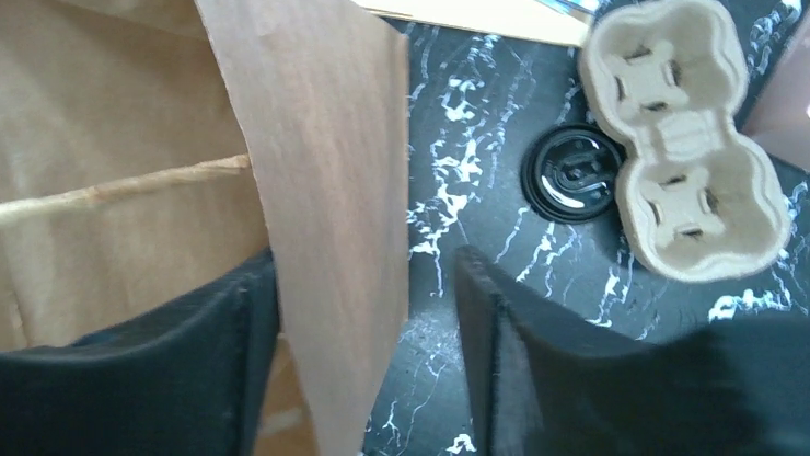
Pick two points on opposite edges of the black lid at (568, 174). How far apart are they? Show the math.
Real size ≈ 8.4 cm
Endpoints: (558, 220), (581, 124)
Size in the image = √((581 − 558)² + (220 − 124)²) = 99 px
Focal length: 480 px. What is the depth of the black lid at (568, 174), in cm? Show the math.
Distance from the camera = focal length × real size ÷ size in the image = 480 × 8.4 ÷ 99 = 40.7 cm
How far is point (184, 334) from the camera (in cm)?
8.0
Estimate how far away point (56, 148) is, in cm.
22.2
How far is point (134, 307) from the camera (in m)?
0.206
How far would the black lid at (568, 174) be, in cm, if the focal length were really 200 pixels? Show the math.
Distance from the camera = focal length × real size ÷ size in the image = 200 × 8.4 ÷ 99 = 17.0 cm
